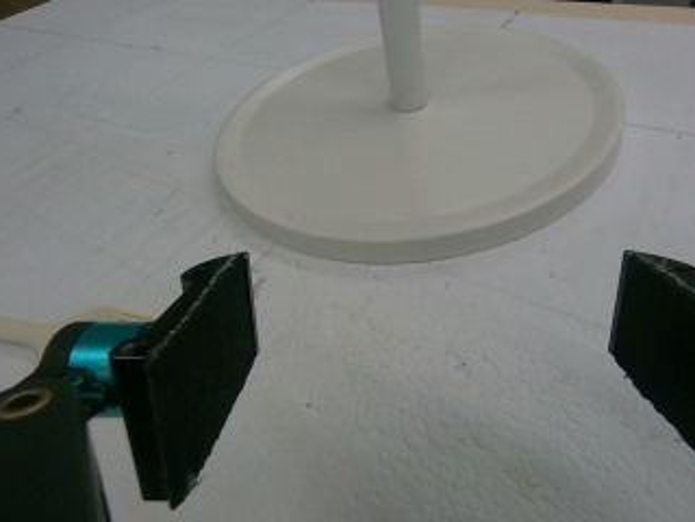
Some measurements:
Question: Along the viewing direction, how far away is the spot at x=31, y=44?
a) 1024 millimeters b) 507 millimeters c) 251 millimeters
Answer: b) 507 millimeters

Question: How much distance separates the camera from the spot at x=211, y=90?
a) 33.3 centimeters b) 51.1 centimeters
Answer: a) 33.3 centimeters

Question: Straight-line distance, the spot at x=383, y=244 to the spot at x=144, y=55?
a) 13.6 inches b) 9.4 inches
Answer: a) 13.6 inches

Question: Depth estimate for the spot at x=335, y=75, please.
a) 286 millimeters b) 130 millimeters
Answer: a) 286 millimeters

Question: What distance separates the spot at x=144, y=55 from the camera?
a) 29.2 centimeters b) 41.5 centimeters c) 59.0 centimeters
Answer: b) 41.5 centimeters

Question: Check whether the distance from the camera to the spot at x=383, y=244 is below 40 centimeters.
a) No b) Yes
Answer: b) Yes

